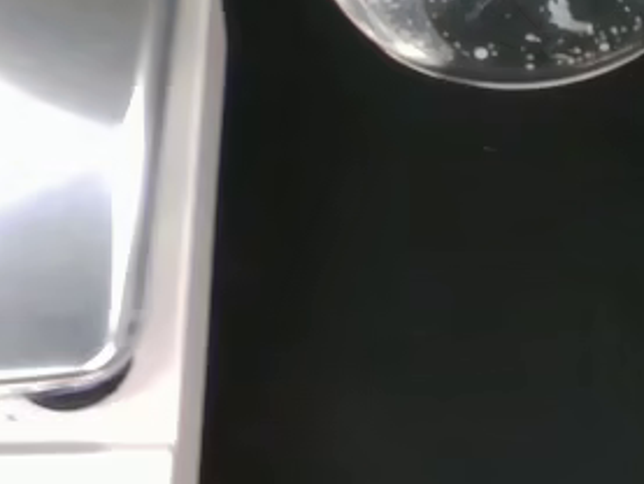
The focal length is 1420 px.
Straight-line distance, the surface at (238, 331) to the surface at (435, 315)? (Unit: cm)
=> 5.3
the camera and the surface at (238, 331) less than 30 centimeters apart? (Y/N)
=> N.
Report the depth value at the surface at (10, 464). (Unit: cm)
=> 29.5
Could you estimate how far the surface at (229, 159) is from the camera? (Unit: cm)
=> 40.4
Could you check which is nearer to the camera, the surface at (66, 119) or the surface at (435, 315)?
=> surface at (66, 119)
